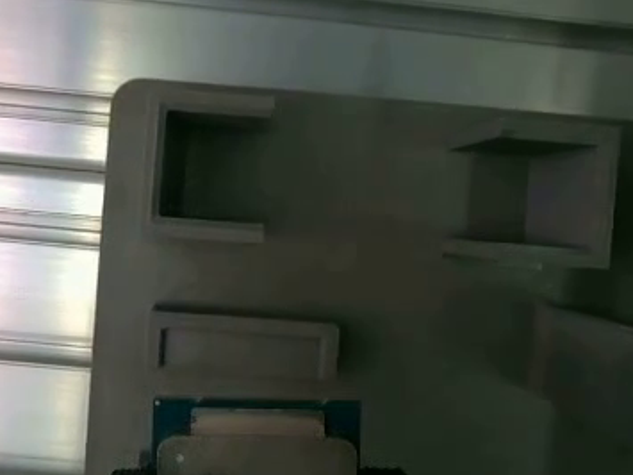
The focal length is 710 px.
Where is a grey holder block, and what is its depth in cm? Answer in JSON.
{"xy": [544, 174], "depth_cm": 21.3}
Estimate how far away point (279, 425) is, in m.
0.151
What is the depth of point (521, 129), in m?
0.190
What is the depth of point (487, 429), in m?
0.227
